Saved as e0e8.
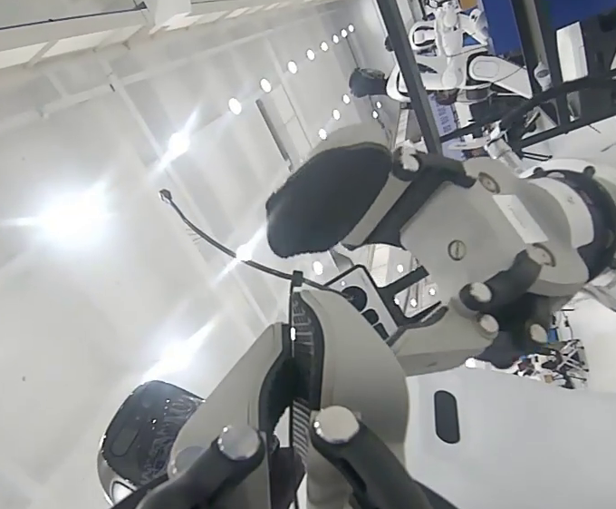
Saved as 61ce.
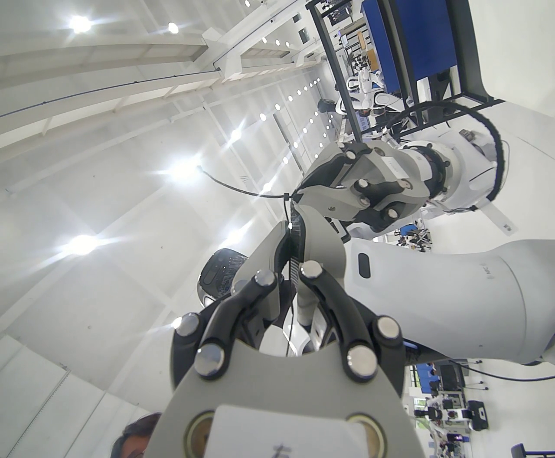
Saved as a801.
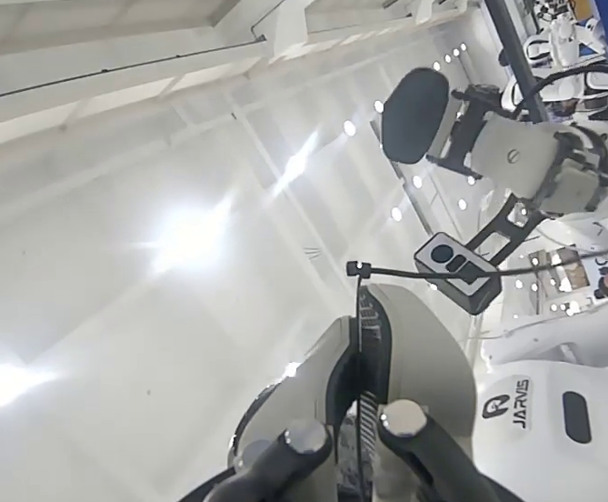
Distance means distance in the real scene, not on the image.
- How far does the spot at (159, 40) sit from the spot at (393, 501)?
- 4.24 m
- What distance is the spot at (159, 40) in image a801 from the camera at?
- 3.79 m
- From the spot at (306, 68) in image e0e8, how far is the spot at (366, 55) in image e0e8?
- 1.24 m
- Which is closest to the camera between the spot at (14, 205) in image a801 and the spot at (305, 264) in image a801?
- The spot at (14, 205) in image a801
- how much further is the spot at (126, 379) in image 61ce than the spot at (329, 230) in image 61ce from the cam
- 2.00 m
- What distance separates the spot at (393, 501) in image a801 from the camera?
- 0.08 m
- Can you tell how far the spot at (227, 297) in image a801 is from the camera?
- 3.39 m
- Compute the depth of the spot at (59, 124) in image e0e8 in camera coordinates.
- 3.21 m
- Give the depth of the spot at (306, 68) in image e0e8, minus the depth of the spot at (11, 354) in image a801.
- 4.03 m
